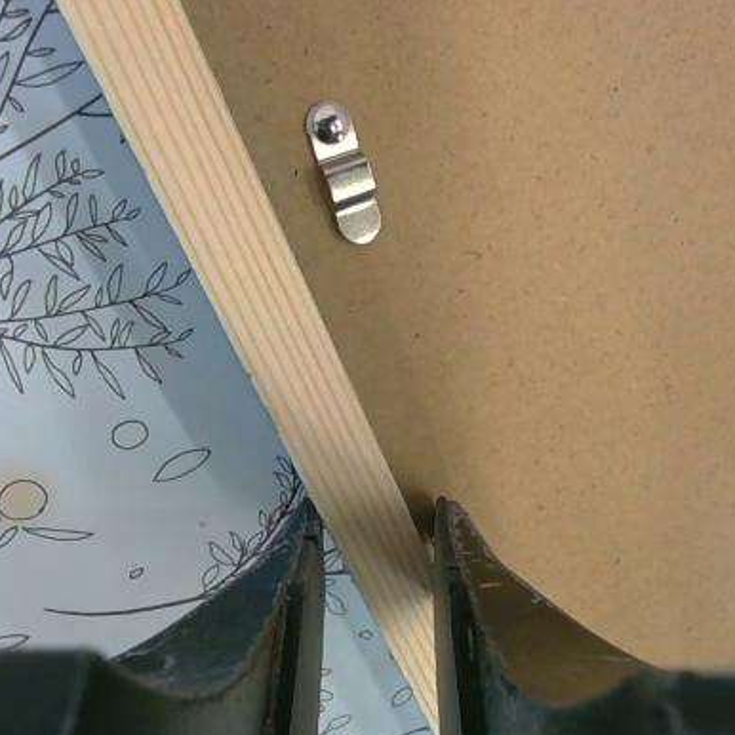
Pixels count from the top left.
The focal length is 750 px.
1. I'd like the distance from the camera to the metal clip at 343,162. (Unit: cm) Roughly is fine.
Around 12 centimeters.
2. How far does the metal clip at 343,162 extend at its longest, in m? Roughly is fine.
Around 0.02 meters.
